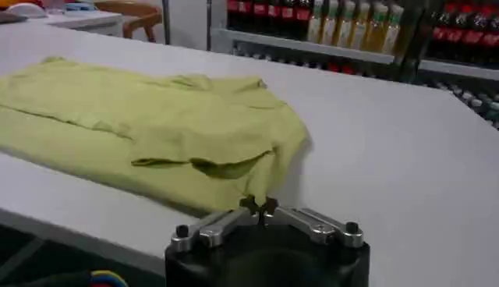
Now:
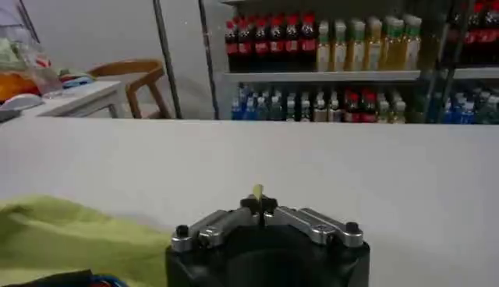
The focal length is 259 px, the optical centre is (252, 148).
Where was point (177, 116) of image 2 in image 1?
hidden
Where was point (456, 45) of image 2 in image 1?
[425, 39]
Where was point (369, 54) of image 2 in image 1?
[354, 34]
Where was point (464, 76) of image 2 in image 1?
[428, 67]
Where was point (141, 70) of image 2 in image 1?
[139, 14]
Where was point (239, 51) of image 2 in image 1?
[239, 9]
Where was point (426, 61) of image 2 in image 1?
[399, 48]
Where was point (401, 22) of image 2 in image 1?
[386, 8]
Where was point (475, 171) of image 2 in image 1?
[398, 105]
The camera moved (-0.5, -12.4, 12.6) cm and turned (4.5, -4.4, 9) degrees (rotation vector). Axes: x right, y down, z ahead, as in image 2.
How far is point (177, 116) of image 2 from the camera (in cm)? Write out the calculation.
Same point in image 1: hidden, so can't triangulate
Estimated depth ≈ 214.8 cm
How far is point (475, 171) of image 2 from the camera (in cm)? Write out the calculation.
Same point in image 1: (398, 105)
Lens distortion: small
Corrected for the turn = (398, 105) rotated by (-4.5, 4.4, -9) degrees = (416, 100)
Shift in y = 100 - 171 = -71 px
Pixels from centre = 100 - 148 = -48 px
Depth = (focal length × move down - pixels from centre × move ahead) / shift = (259 × (-12.4) - (-48) × 12.6) / (-71) = (-3211.6 - (-604.8)) / (-71) = -2606.8 / (-71) = 36.7 cm
